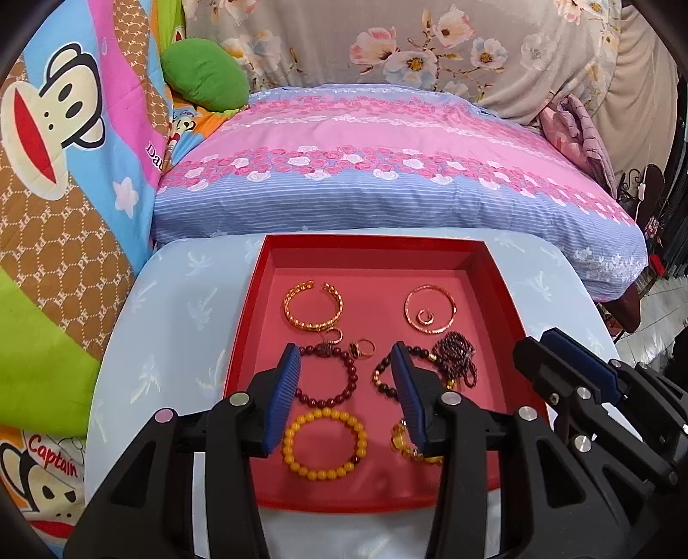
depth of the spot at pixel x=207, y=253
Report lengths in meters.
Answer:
The depth of the spot at pixel x=207, y=253 is 0.319 meters.
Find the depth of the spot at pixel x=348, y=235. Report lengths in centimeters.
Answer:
Looking through the camera, the spot at pixel x=348, y=235 is about 26.6 centimeters away.
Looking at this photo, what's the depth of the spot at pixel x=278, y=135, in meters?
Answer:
The distance between the lens and the spot at pixel x=278, y=135 is 0.493 meters.
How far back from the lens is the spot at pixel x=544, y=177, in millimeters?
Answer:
Seen from the camera, the spot at pixel x=544, y=177 lies at a depth of 474 millimeters.
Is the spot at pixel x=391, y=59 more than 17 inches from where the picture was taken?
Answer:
Yes
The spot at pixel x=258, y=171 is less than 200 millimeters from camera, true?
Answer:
No
